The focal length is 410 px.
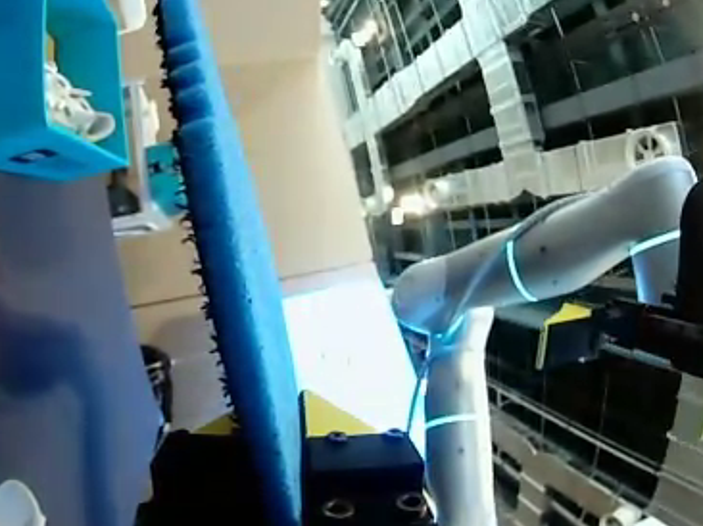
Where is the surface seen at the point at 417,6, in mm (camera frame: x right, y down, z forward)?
(1260, -4248, 5814)

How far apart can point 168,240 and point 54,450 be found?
6.533 ft

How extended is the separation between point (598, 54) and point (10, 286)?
5566mm

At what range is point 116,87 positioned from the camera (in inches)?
23.36

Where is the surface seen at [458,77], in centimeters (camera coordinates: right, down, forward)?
(172.1, -279.7, 567.0)

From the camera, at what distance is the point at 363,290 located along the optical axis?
2.167 m

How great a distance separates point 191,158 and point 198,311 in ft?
7.764

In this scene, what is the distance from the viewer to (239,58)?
244.1 cm

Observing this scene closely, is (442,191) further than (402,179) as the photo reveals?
No

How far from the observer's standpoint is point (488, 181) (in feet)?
18.619

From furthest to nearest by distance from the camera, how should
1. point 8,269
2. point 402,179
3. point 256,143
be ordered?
point 402,179 → point 256,143 → point 8,269

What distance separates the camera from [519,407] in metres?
6.367

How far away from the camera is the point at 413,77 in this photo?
623.9cm

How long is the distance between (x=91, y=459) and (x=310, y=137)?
2.395m

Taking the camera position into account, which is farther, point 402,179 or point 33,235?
point 402,179

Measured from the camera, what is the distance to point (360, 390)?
1955 millimetres

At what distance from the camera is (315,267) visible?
2.492m
